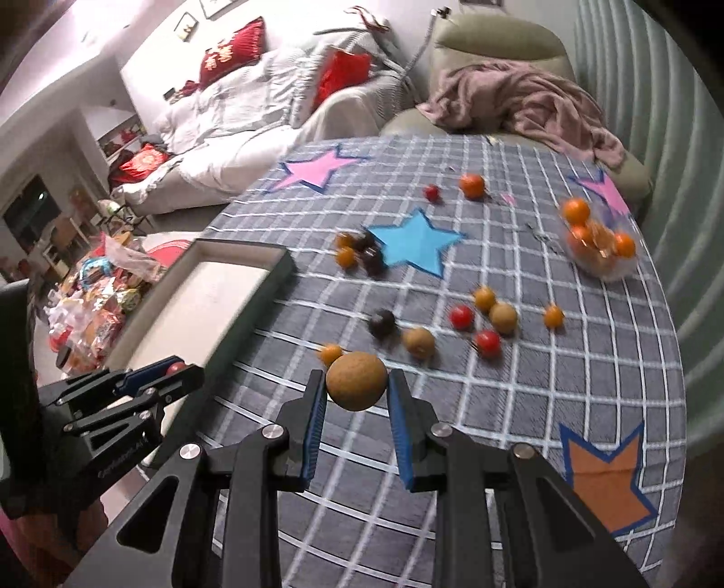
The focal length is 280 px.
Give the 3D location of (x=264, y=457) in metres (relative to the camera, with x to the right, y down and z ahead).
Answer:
(-0.025, 0.041, 0.066)

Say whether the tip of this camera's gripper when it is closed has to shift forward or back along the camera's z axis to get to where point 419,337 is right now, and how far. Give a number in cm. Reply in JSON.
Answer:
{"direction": "forward", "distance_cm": 9.3}

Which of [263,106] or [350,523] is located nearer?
[350,523]

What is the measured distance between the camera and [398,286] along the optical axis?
28.5 cm

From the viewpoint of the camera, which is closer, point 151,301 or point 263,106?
point 151,301

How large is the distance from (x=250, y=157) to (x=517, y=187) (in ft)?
3.990

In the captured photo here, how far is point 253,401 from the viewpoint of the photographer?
23.9 centimetres

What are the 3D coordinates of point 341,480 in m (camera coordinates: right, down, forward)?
(-0.011, 0.130, 0.184)

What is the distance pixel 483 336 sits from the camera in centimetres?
21.4

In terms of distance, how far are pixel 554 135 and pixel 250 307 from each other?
0.932m

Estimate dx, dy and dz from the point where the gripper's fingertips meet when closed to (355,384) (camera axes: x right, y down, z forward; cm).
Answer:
(-0.1, -0.6, -1.8)

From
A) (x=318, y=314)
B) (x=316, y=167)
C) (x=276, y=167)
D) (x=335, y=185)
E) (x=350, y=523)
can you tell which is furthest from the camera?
(x=276, y=167)

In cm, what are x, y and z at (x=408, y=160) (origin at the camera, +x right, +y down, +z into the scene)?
(10.1, -28.2, 46.7)

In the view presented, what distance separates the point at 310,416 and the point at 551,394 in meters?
0.205

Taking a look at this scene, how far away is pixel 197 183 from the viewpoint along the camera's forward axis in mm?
1373

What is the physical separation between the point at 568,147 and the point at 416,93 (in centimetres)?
98.9

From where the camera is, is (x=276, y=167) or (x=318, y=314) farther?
(x=276, y=167)

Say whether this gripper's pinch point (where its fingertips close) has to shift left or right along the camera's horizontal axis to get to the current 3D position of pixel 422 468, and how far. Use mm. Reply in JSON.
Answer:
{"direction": "right", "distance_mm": 18}

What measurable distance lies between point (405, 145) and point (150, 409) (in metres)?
0.611

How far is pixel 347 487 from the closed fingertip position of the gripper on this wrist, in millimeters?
110

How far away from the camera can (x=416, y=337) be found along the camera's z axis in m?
0.222

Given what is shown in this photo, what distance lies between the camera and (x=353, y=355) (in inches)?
4.72

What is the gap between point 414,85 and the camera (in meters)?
1.130

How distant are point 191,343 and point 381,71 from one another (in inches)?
61.55

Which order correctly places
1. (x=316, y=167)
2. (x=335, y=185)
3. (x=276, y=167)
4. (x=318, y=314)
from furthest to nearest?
(x=276, y=167)
(x=316, y=167)
(x=335, y=185)
(x=318, y=314)

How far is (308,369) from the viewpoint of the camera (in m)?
0.249

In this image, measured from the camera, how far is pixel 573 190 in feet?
1.096
